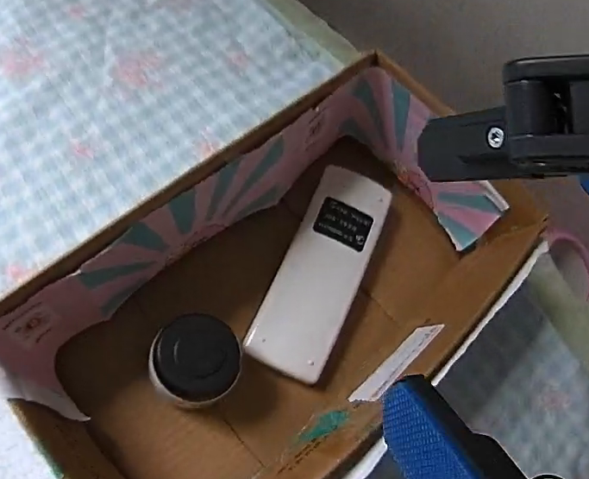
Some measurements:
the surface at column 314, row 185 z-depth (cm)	41.5
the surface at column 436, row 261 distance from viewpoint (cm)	41.4
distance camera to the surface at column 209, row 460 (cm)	32.9
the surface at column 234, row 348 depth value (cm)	31.6
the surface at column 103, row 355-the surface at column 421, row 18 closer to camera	surface at column 103, row 355
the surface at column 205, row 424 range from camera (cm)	33.8
